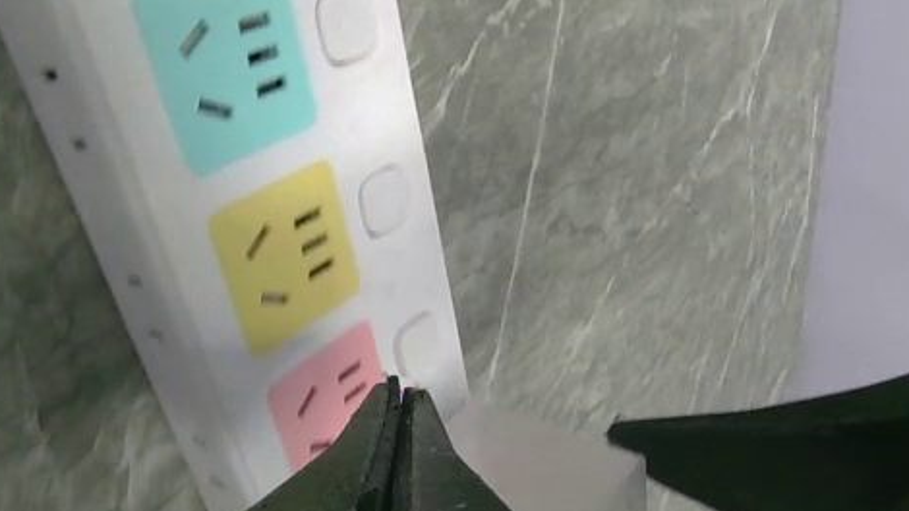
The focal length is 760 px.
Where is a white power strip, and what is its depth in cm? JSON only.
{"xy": [215, 76], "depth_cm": 14.3}
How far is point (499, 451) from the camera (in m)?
0.206
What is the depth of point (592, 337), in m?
0.350
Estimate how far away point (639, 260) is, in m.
0.371
